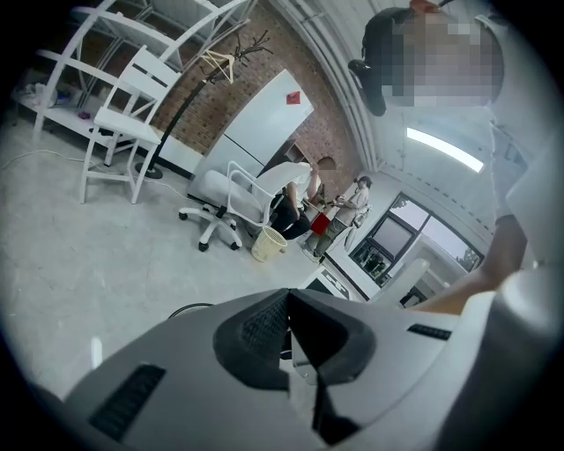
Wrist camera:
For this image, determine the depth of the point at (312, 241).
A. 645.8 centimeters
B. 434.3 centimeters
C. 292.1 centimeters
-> C
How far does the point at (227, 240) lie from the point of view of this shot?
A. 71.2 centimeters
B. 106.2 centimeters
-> B
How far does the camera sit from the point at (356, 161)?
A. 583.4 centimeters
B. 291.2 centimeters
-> B
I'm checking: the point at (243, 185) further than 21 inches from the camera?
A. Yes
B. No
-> A
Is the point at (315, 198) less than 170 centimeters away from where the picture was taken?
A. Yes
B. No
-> B
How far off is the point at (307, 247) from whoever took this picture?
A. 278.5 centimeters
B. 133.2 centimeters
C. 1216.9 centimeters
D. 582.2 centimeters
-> A
